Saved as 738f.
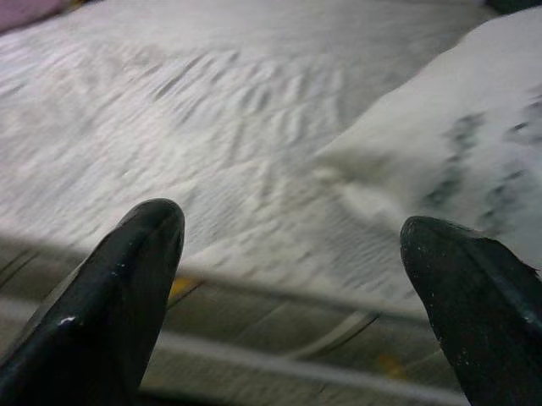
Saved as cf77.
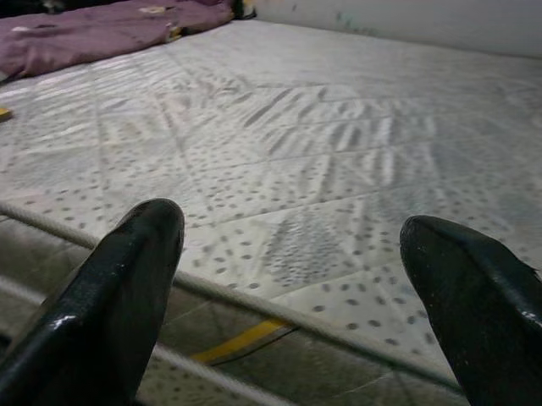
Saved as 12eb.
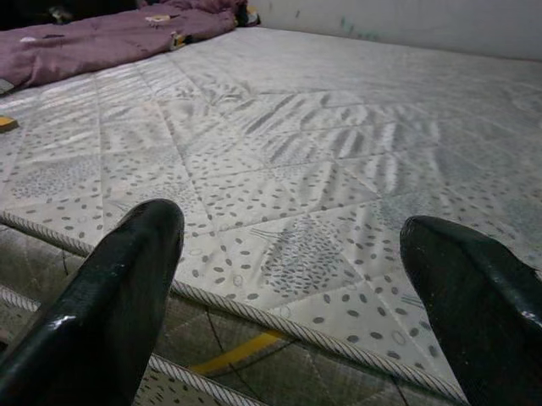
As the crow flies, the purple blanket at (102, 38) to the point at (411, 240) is 106.0cm.
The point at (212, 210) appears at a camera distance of 35.6cm.
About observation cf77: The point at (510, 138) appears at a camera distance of 57.3cm.
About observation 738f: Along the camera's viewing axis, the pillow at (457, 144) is 27.3cm out.
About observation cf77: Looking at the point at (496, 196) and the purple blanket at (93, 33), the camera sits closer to the point at (496, 196).
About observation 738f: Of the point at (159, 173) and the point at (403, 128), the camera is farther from the point at (159, 173).
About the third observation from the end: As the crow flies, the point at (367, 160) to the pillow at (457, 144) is 8.0cm.
